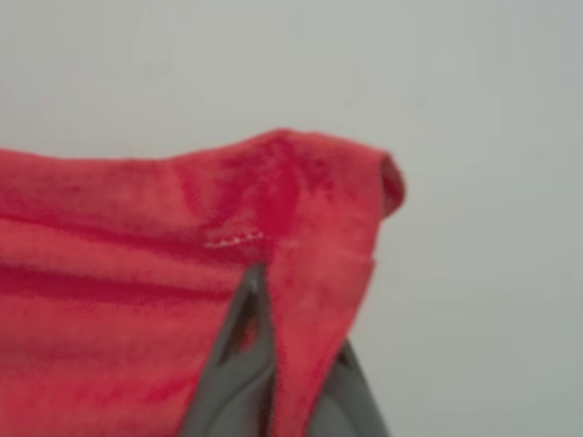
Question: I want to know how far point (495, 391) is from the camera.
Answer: About 16.4 inches from the camera.

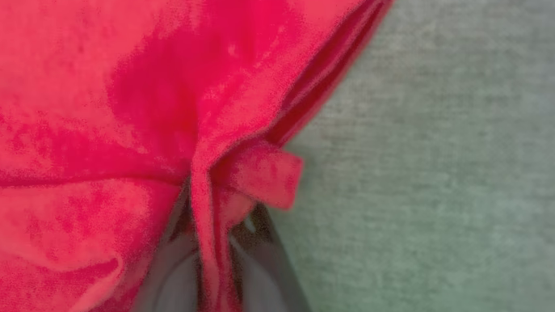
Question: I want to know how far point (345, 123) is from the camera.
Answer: About 3.6 inches from the camera.

